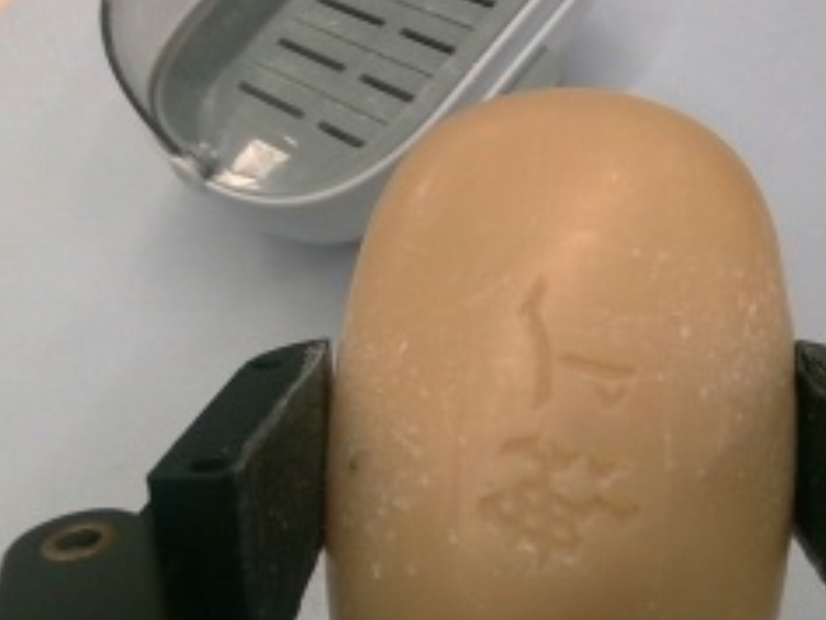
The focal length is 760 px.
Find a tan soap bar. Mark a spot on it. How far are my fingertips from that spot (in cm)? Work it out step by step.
Where the fingertips would meet: at (541, 380), depth ≈ 10.8 cm
Tan soap bar: at (561, 467), depth ≈ 8.3 cm
Ahead = object depth - fingertip depth = 8.3 - 10.8 = -2.5 cm
Right of the fingertips ≈ 0.1 cm
Down from the fingertips ≈ 1.1 cm
Distance = √(ahead² + right² + down²) = √((-2.5)² + 0.1² + 1.1²) = 2.7 cm
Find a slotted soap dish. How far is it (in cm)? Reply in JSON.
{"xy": [288, 89], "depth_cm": 18.4}
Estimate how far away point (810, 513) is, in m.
0.097
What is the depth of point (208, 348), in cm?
21.2
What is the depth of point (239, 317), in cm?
21.4
